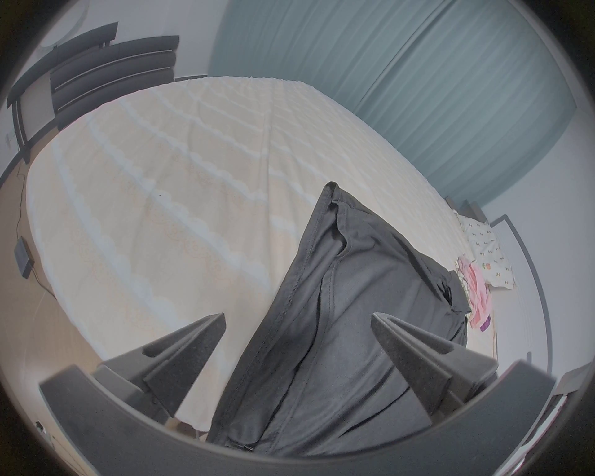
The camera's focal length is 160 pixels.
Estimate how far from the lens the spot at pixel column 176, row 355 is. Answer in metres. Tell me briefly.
Roughly 0.046 m.
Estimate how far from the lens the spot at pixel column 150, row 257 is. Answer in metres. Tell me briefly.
Roughly 0.113 m.
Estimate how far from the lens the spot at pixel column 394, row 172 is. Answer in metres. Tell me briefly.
Roughly 0.554 m.
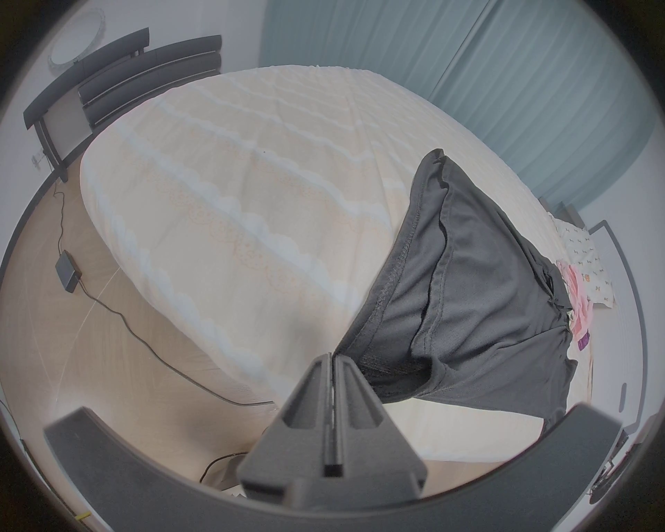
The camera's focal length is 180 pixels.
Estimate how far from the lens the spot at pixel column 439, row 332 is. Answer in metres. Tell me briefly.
Roughly 0.121 m.
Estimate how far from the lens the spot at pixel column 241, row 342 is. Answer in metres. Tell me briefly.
Roughly 0.100 m.
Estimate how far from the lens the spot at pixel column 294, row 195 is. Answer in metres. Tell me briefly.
Roughly 0.150 m.
